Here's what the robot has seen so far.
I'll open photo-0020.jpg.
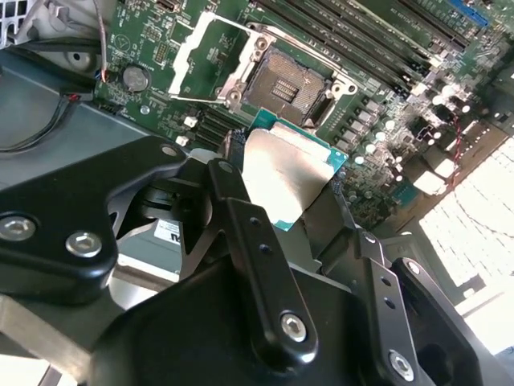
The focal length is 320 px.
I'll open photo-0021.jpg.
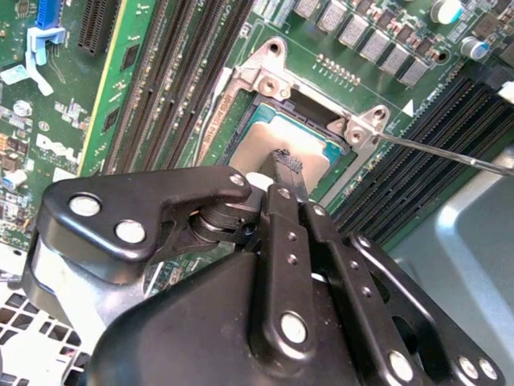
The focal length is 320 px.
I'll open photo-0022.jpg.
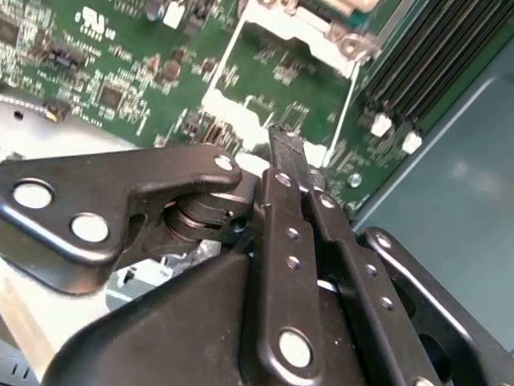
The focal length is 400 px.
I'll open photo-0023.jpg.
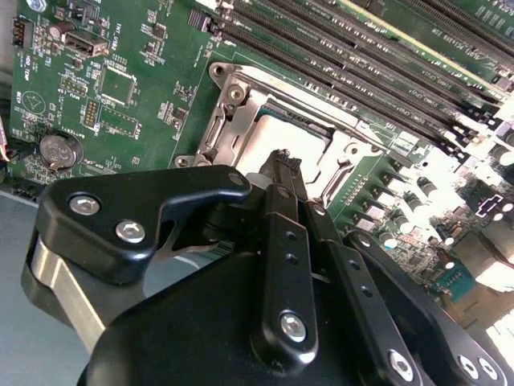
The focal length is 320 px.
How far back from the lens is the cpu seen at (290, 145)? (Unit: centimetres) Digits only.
16.8
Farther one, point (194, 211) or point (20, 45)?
point (20, 45)
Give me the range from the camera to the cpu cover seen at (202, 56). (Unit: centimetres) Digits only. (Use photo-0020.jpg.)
25.1
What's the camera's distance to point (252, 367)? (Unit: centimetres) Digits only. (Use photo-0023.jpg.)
6.0
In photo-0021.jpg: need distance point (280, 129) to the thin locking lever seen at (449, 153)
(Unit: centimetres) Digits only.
6.9
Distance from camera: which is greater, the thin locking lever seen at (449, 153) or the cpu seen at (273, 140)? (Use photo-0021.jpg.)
cpu
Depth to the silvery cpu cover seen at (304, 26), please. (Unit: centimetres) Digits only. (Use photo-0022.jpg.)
18.4
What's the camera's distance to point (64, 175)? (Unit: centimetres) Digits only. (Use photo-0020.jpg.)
7.5
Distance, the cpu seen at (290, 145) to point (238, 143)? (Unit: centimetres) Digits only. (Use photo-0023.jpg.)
2.8
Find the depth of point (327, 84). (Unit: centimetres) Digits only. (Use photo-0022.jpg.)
20.8
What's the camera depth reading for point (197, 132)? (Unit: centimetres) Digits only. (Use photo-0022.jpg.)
22.2
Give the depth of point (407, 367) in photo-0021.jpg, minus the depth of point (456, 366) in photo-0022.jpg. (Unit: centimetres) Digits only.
-3.0
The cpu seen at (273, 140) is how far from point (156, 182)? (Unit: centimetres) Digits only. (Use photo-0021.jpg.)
7.3
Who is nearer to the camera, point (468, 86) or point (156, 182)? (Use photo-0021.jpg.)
point (156, 182)
